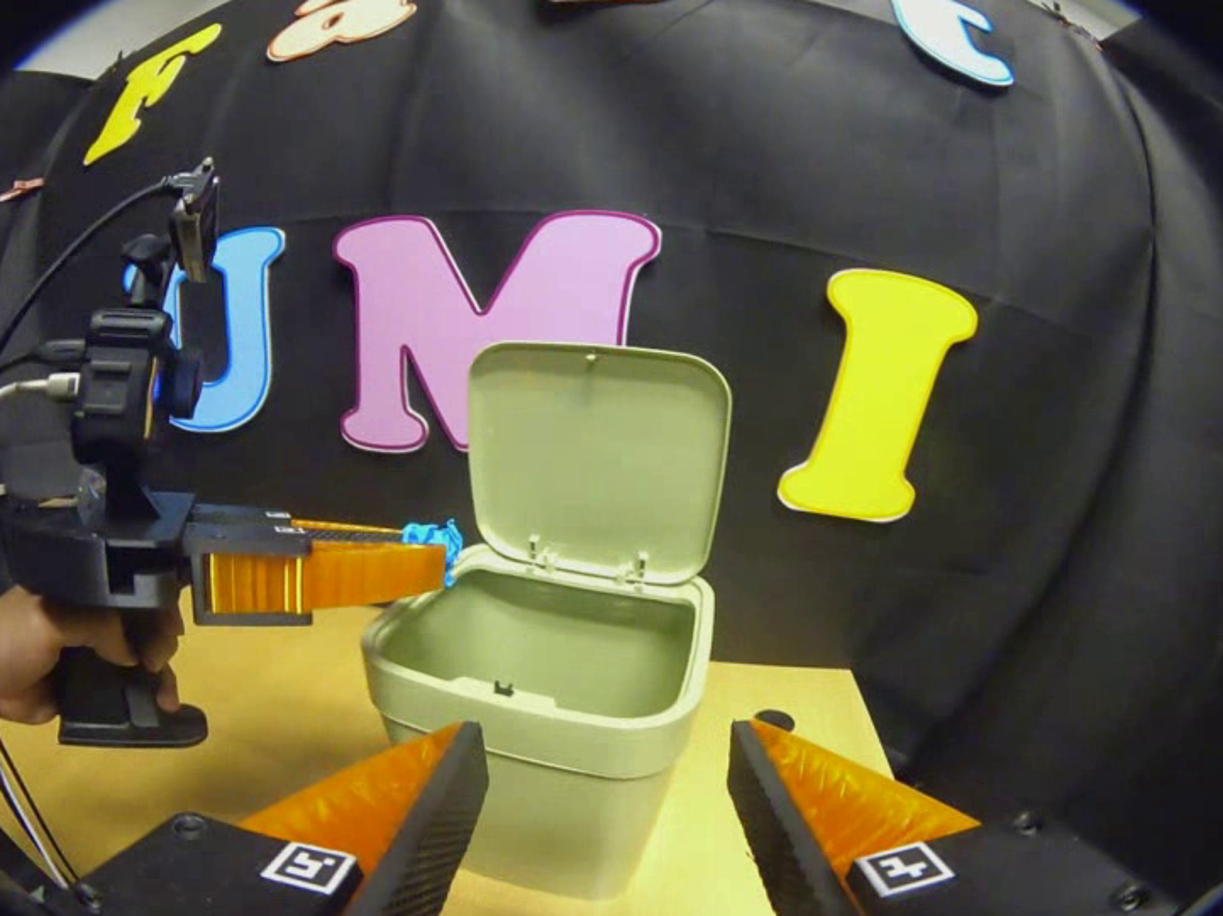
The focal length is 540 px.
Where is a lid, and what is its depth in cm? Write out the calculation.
Location: (597, 420)
Edges: (470, 450), (722, 471)
Size in the image = sqrt((722 - 470)^2 + (471 - 450)^2) = 253 px
Real size ≈ 18.7 cm
Distance from the camera = focal length * real size / size in the image = 540 * 18.7 / 253 = 39.9 cm
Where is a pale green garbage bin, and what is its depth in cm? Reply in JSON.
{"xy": [551, 649], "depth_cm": 47.6}
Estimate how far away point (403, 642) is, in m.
0.329
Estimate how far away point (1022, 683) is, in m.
0.521
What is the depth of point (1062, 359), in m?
0.416
